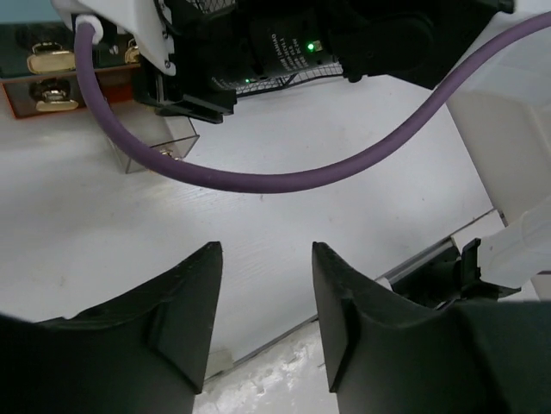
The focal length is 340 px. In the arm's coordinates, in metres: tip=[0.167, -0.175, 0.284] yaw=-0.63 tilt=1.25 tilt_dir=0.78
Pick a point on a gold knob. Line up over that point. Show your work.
Gold knob: pixel (48, 58)
Where the gripper would land: (166, 295)
Offset right in the picture ≈ -0.135 m
Offset up in the picture ≈ 0.183 m
Picture right, in the arm's axes = (cos(yaw), sin(yaw)) = (cos(-0.63), sin(-0.63)) = (0.808, -0.589)
Picture up, in the arm's axes = (-sin(yaw), cos(yaw)) = (0.589, 0.808)
Move = offset right × picture right + offset up × picture up = -0.135 × (0.808, -0.589) + 0.183 × (0.589, 0.808) = (-0.001, 0.227) m
Goal = tip + move = (0.167, -0.175) + (-0.001, 0.227) = (0.166, 0.052) m
Distance to move = √((-0.001)² + 0.227²) = 0.227 m
Already lined up (within 0.02 m)? 0.227 ≥ 0.02, so no
